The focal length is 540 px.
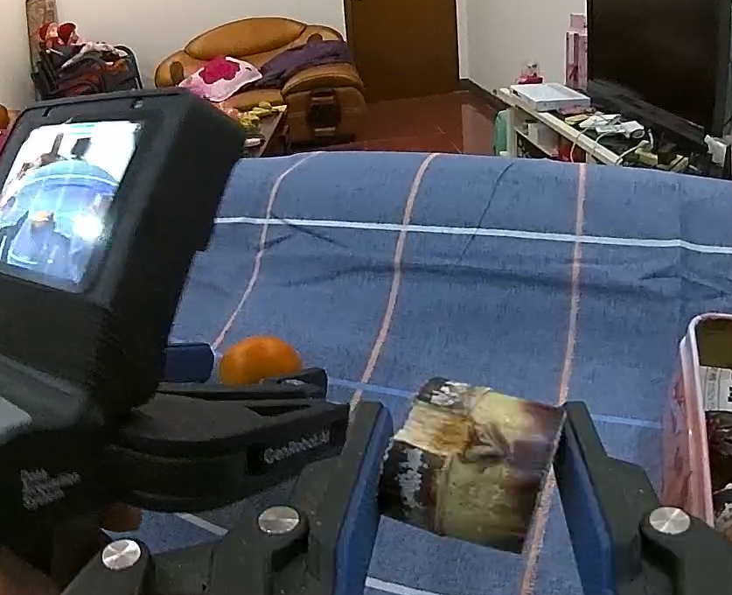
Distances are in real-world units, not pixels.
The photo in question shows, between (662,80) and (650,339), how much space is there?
155.0 centimetres

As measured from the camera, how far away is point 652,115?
1427 millimetres

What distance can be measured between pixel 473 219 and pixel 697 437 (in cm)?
16.6

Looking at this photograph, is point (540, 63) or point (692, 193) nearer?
point (692, 193)

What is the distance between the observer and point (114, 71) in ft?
11.104

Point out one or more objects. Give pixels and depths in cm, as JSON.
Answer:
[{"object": "small printed block", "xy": [472, 477], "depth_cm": 9.1}]

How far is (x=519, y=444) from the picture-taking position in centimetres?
9.1

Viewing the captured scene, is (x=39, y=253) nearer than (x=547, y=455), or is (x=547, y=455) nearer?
(x=547, y=455)

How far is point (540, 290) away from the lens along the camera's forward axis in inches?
9.66

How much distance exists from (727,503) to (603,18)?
1974 mm

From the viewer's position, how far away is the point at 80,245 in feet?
0.352

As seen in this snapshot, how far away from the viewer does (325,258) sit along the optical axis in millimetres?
298

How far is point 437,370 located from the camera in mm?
243

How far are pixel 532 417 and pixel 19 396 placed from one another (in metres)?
0.105

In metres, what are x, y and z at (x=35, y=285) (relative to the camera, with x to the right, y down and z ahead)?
(-0.077, -0.002, 0.108)

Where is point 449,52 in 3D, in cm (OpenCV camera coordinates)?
(62.5, -199.3, 401.1)

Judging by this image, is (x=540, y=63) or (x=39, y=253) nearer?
(x=39, y=253)

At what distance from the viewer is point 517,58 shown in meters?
2.957
